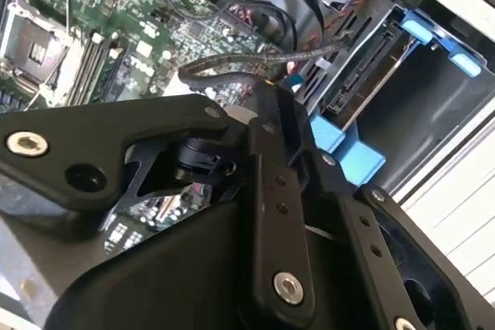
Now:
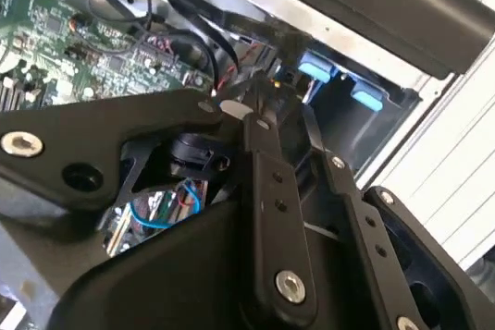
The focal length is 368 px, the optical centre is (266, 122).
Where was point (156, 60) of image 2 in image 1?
[234, 29]
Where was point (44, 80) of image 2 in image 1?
[128, 40]
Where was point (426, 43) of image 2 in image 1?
out of view
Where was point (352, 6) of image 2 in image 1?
out of view
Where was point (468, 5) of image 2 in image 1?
out of view
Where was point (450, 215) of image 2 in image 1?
out of view
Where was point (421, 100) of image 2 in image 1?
out of view
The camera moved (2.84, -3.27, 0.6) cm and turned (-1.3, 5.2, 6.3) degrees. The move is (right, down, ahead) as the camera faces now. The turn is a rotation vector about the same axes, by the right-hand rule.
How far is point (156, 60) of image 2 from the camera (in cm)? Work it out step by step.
Match in image 1: (234, 29)
Lens distortion: small
Without the rotation = (234, 29) rotated by (1.3, -5.2, -6.3) degrees = (189, 25)
Disparity in y = 25 − 60 = -35 px
Pixels from centre = 25 − 122 = -97 px
Depth = (focal length × move down − pixels from centre × move ahead) / disparity = (368 × (-3.27) − (-97) × 0.6) / (-35) = (-1203.36 − (-58.2)) / (-35) = -1145.16 / (-35) = 32.7 cm
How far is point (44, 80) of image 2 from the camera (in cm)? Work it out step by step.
Match in image 1: (128, 40)
Lens distortion: small
Without the rotation = (128, 40) rotated by (1.3, -5.2, -6.3) degrees = (79, 46)
Disparity in x = 79 − 44 = 35 px
Pixels from centre = 79 − 266 = -187 px
Depth = (focal length × move right − pixels from centre × move ahead) / disparity = (368 × 2.84 − (-187) × 0.6) / 35 = (1045.12 − (-112.2)) / 35 = 1157.32 / 35 = 33.1 cm
